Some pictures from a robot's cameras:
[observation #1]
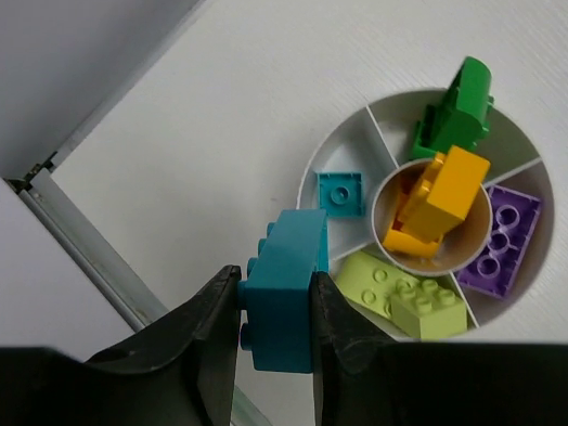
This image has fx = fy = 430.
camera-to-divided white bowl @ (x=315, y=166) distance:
28 cm
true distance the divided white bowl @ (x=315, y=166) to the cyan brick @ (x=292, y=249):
14 cm
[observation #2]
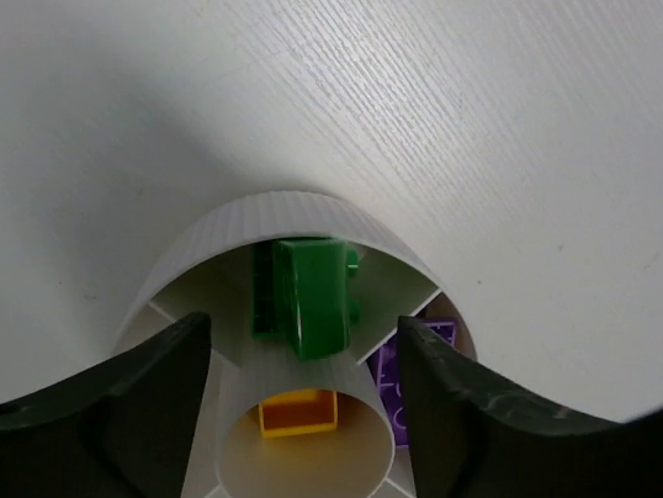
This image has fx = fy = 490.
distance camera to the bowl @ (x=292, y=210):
18 cm
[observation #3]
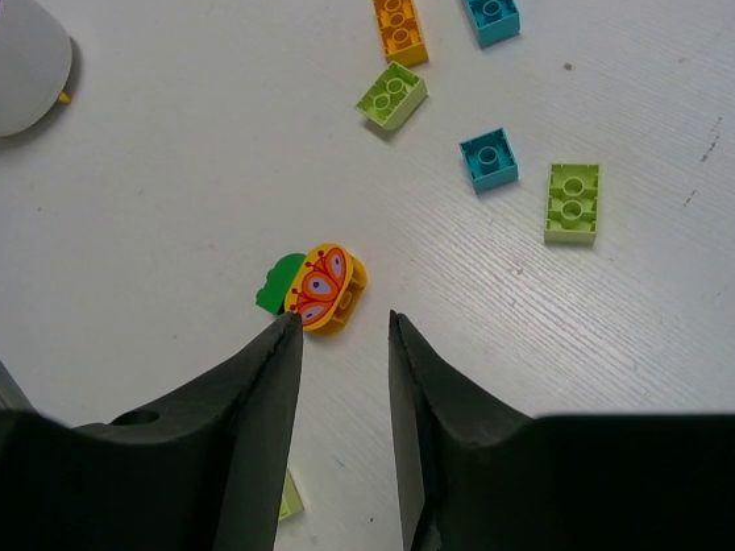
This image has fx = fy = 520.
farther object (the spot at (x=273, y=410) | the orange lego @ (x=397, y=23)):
the orange lego @ (x=397, y=23)
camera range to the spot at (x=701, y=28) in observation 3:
35 cm
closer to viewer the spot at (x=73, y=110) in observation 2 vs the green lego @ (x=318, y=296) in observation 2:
the green lego @ (x=318, y=296) in observation 2
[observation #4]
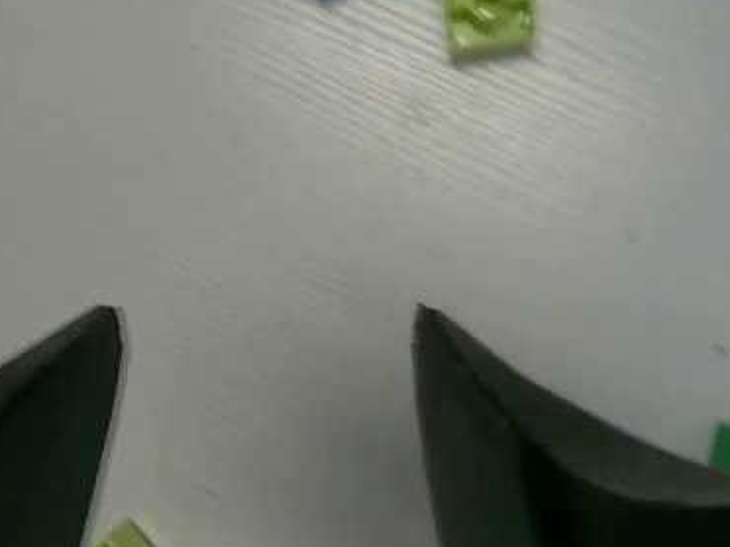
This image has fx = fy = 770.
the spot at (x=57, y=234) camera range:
33 cm
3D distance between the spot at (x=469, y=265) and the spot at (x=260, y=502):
13 cm
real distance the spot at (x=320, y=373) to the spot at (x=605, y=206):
13 cm
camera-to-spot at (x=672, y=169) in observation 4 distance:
29 cm
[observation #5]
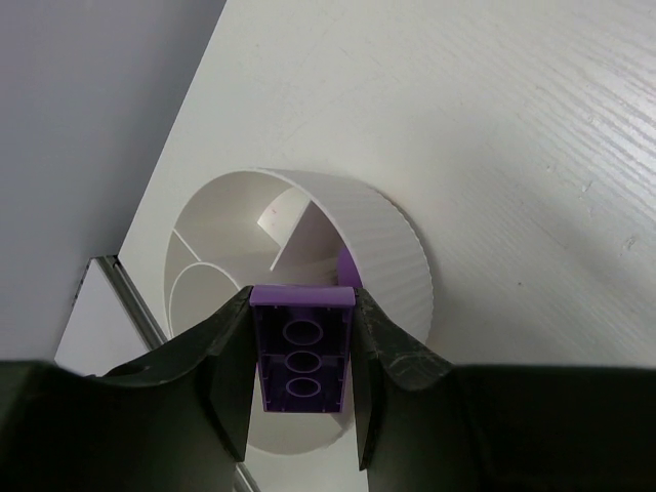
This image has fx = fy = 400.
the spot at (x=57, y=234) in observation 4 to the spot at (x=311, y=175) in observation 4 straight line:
12 cm
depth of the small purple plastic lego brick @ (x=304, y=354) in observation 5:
14 cm
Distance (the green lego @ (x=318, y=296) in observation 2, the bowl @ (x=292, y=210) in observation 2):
4 cm
